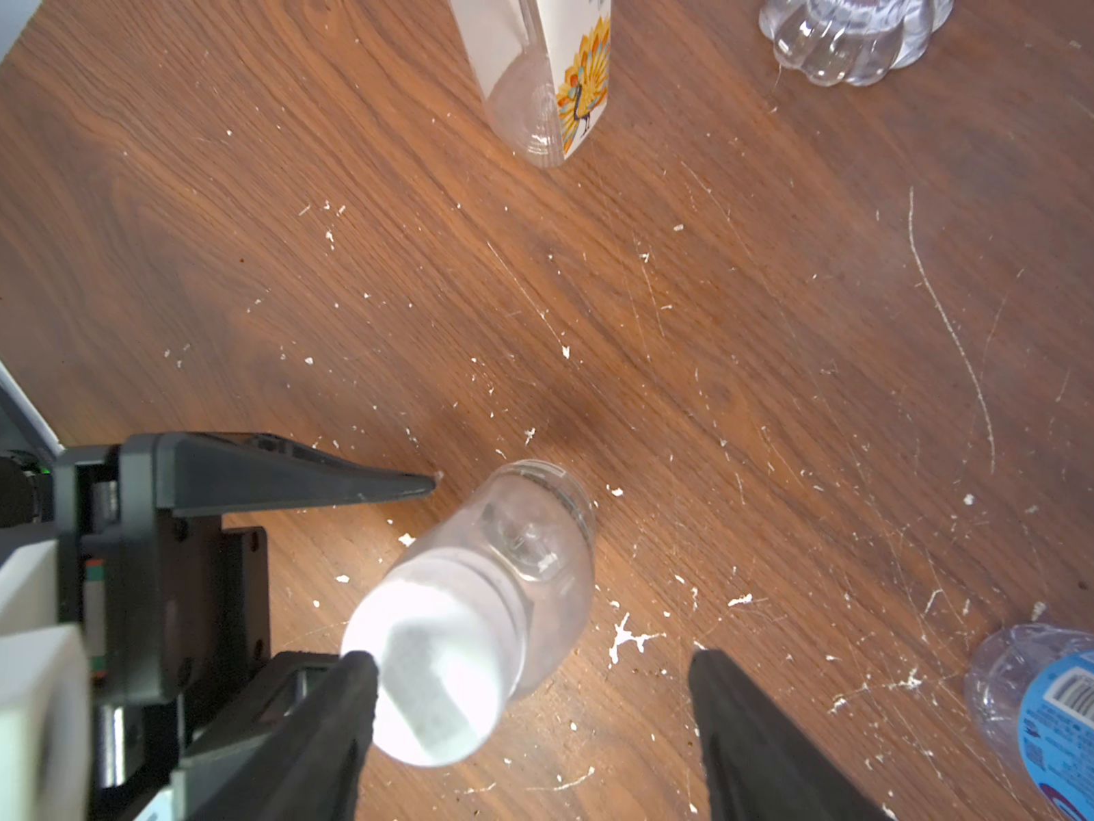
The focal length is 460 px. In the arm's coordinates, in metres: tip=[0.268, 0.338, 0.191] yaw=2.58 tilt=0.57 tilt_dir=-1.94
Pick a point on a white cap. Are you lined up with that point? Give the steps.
White cap: pixel (433, 625)
Going straight down, the gripper lands at: (521, 657)
Gap right in the image ≈ -0.020 m
Gap up in the image ≈ 0.007 m
Image right, in the arm's axes = (cos(yaw), sin(yaw)) = (cos(2.58), sin(2.58)) = (-0.846, 0.533)
Image up, in the arm's axes = (-sin(yaw), cos(yaw)) = (-0.533, -0.846)
Move = gap right × image right + gap up × image up = -0.020 × (-0.846, 0.533) + 0.007 × (-0.533, -0.846) = (0.013, -0.017) m
Goal = tip + move = (0.268, 0.338) + (0.013, -0.017) = (0.281, 0.321) m
Length of the move = √(0.013² + (-0.017)²) = 0.021 m
Lined up (within 0.02 m)? 0.021 ≥ 0.02, so no
